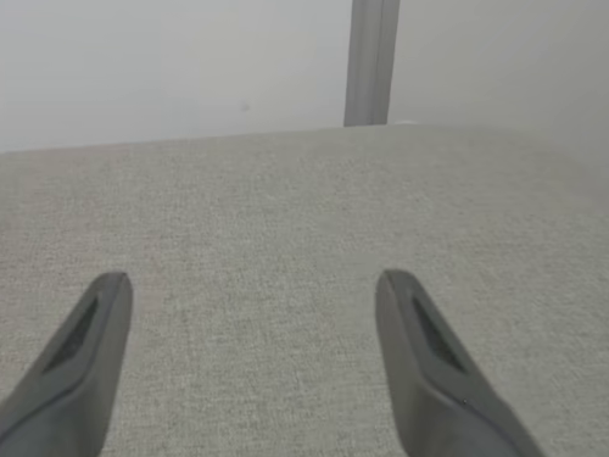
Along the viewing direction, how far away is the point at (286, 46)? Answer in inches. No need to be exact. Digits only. 21
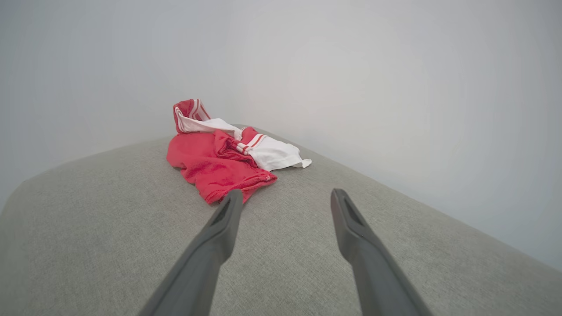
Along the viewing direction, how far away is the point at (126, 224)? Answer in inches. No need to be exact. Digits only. 11
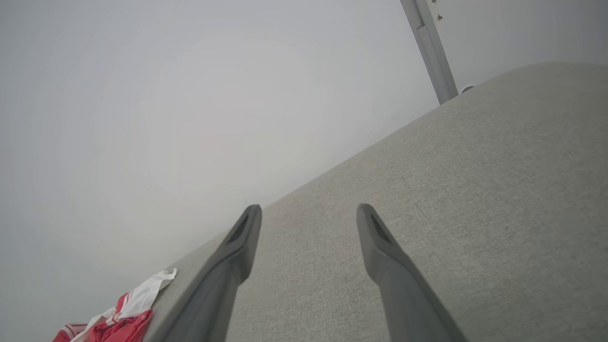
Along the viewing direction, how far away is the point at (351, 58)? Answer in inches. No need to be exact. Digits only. 19
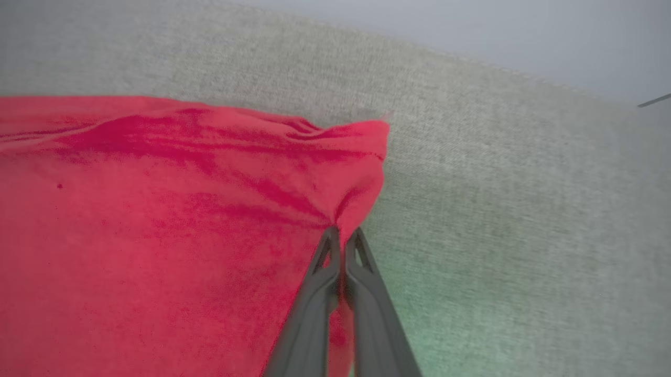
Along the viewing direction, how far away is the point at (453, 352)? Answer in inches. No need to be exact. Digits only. 5
